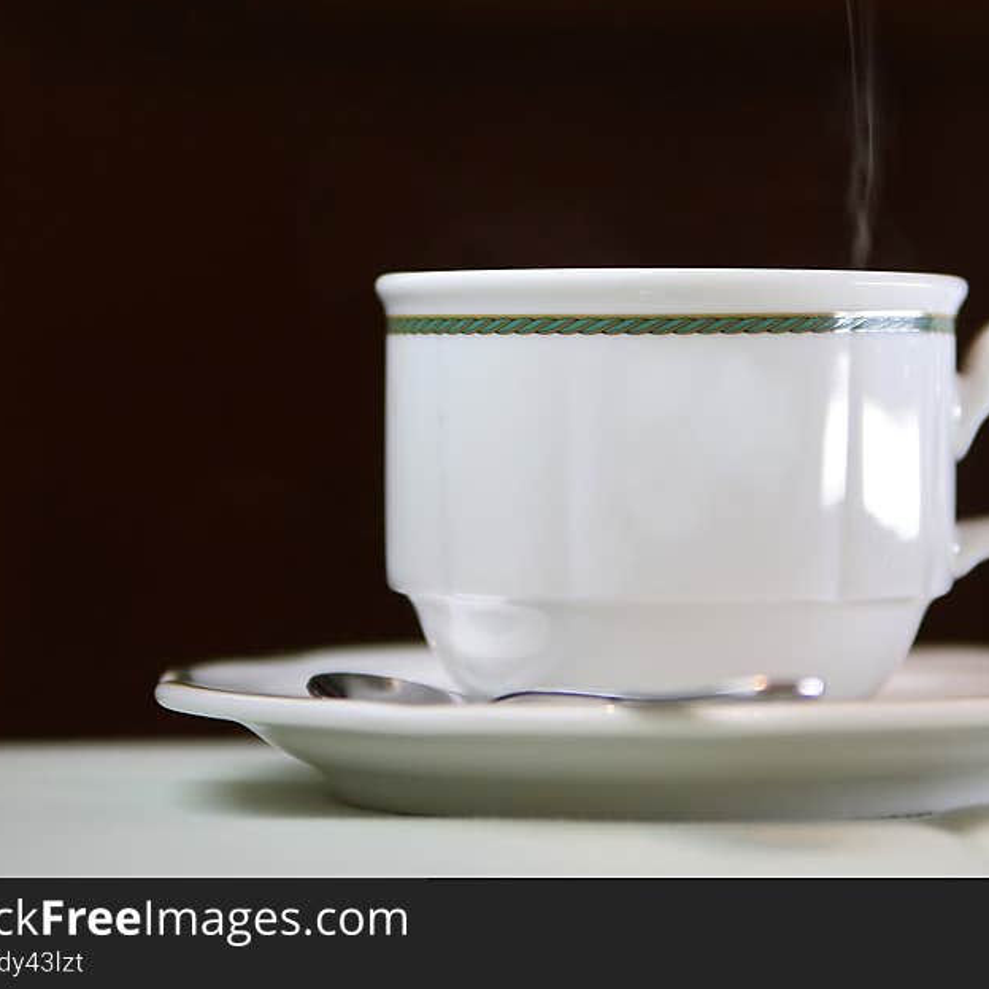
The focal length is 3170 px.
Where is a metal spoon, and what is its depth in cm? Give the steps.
Position in the image: (445, 696)
Edges: (307, 686), (821, 691)
Apparent size = √((821 - 307)² + (691 - 686)²) = 514 px
True size ≈ 7.5 cm
Distance = focal length · true size / apparent size = 3170 · 7.5 / 514 = 46.3 cm
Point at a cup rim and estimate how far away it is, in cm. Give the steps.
Position in the image: (670, 291)
Edges: (375, 286), (965, 291)
Apparent size = √((965 - 375)² + (291 - 286)²) = 590 px
True size ≈ 8.6 cm
Distance = focal length · true size / apparent size = 3170 · 8.6 / 590 = 46.2 cm
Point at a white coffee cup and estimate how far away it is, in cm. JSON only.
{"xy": [702, 465], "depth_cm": 46.1}
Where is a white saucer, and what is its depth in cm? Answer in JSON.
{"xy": [688, 748], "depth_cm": 43.4}
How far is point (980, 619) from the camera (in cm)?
61.6
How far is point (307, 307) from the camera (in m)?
0.60
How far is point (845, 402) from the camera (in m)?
0.47
